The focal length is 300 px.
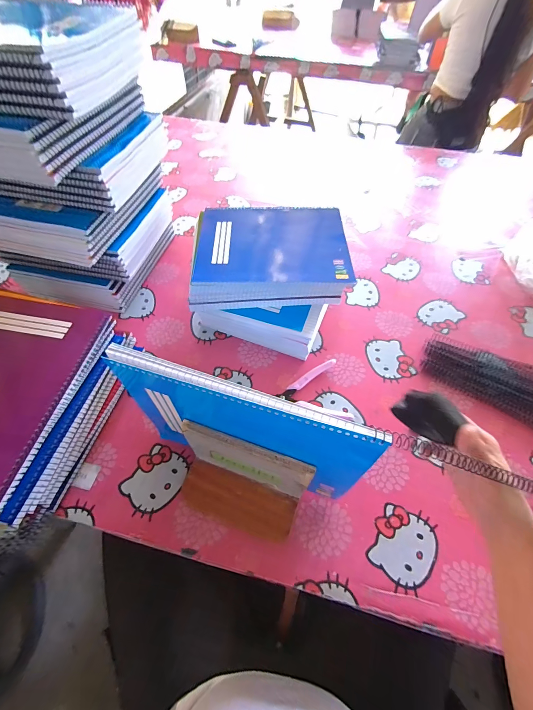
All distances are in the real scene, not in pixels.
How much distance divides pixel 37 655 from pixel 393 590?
3.830 feet

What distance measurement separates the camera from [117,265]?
1.611ft

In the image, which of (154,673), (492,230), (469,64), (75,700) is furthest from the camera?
(469,64)

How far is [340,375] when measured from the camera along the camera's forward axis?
0.49 m

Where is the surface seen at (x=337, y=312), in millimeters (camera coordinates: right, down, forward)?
(134, -81, 567)

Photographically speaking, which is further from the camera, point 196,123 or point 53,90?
point 196,123

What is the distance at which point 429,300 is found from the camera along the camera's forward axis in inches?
22.93

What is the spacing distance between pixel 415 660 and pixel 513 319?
0.57 meters

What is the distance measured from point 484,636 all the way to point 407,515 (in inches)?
4.94

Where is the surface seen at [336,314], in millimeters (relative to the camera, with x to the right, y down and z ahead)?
(131, -77, 565)

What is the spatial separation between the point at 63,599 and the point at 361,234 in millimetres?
1409

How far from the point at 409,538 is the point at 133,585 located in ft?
1.36

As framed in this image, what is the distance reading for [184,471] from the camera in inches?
16.03

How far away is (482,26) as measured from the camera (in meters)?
1.05

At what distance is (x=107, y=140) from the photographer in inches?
17.30

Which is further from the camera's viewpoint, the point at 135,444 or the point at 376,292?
the point at 376,292

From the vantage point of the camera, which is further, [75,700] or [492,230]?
[75,700]

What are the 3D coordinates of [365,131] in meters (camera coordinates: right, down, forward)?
(0.720, -1.630, 2.183)

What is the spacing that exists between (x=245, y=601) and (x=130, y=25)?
841 millimetres

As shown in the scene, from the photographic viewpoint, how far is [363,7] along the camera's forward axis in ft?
5.71

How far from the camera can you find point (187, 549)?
0.35 metres

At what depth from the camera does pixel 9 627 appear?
35.79 inches

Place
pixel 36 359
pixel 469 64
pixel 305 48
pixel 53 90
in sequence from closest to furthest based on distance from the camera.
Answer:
pixel 53 90 → pixel 36 359 → pixel 469 64 → pixel 305 48
